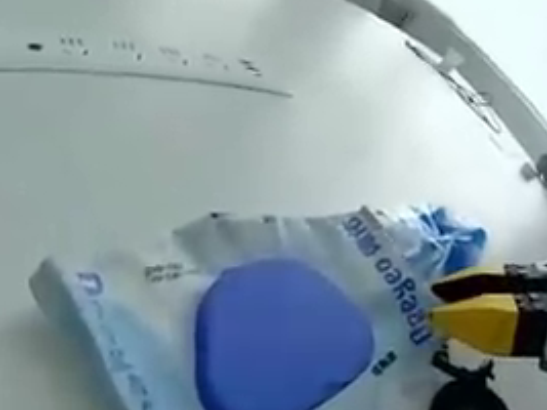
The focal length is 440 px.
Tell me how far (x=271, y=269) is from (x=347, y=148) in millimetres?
210

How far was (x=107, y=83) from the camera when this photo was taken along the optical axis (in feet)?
0.837

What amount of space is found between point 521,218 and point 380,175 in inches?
19.03

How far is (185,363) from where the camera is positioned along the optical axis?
0.489 ft

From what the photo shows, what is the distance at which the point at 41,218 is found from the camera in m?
0.163

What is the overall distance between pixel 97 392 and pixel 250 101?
10.35 inches

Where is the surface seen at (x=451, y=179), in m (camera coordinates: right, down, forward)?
(0.239, -0.039, 0.539)

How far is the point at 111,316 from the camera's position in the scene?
13.4cm

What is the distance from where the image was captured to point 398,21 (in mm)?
2366

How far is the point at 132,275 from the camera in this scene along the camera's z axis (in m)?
0.154

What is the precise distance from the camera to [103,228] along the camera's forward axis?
0.179m

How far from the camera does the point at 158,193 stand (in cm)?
21.3

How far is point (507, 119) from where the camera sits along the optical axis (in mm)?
2024

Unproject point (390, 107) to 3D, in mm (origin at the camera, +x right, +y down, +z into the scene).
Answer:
(167, -136, 578)

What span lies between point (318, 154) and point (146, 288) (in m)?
0.217

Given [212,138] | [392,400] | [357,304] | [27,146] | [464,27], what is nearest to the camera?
[27,146]

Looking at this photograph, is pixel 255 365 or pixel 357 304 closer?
pixel 255 365

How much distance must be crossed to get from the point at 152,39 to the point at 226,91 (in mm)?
76

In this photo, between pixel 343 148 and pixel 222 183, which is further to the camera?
pixel 343 148

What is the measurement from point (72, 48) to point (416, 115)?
0.529 meters

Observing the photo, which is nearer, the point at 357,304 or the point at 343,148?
the point at 357,304

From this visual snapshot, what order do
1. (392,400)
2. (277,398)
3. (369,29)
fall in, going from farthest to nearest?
(369,29) > (392,400) > (277,398)

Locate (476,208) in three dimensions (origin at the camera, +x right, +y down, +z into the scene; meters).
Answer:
(0.274, -0.004, 0.532)
